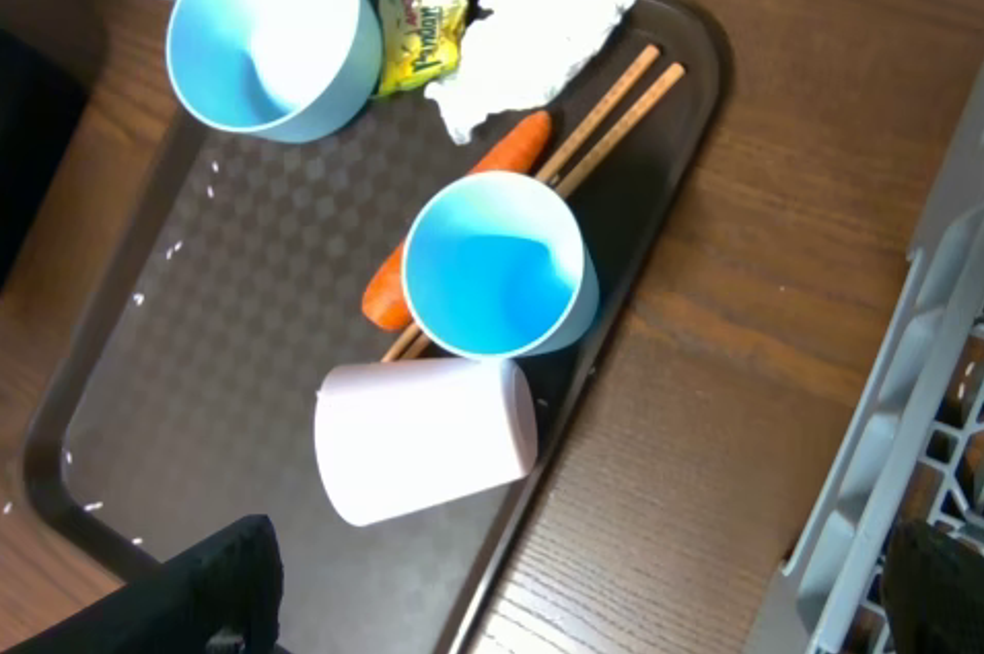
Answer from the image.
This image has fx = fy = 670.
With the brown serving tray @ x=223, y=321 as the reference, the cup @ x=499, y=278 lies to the right in the picture.
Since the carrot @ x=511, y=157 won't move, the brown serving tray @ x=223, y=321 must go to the right in the image to meet it.
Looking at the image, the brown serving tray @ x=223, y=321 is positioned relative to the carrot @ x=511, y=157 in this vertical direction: down.
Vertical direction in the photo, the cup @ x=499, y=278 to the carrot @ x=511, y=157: up.
